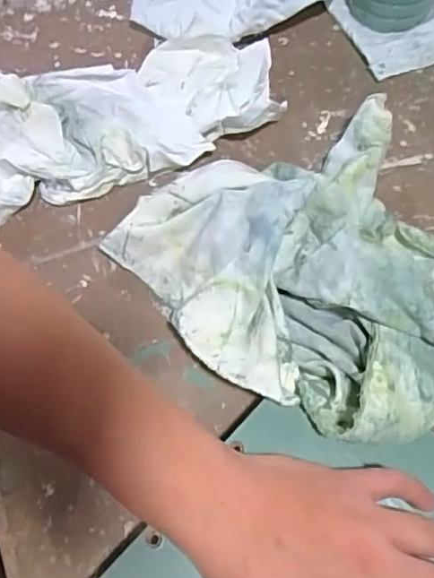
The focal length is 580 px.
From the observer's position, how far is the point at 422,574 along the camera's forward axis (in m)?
0.265

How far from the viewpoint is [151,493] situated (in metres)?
0.259

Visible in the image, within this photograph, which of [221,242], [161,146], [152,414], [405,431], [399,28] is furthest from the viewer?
[399,28]

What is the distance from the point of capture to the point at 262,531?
260 millimetres

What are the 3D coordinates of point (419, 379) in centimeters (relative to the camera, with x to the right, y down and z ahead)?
(11.2, 5.0, 32.0)

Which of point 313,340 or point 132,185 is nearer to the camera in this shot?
point 313,340

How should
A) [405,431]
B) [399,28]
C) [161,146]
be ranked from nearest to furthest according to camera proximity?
[405,431] < [161,146] < [399,28]

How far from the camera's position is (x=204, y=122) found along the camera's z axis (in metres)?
0.394

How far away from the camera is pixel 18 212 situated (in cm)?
40.6

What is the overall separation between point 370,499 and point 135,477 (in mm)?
117

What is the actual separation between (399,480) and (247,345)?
109 millimetres

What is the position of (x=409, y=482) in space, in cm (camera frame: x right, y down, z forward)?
(10.0, 10.1, 29.8)

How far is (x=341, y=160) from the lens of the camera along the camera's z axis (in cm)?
38.9

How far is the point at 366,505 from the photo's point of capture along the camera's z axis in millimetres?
279

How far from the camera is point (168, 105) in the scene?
0.403 meters

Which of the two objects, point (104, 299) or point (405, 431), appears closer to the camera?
point (405, 431)

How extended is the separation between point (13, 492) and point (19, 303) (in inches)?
5.77

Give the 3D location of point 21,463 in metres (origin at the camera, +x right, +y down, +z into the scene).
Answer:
(-0.118, 0.106, 0.342)

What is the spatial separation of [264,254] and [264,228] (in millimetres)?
16

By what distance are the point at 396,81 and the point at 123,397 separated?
0.321 m

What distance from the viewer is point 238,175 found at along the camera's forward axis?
0.379 metres

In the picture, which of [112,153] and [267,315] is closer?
[267,315]

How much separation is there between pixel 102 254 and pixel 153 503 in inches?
7.37
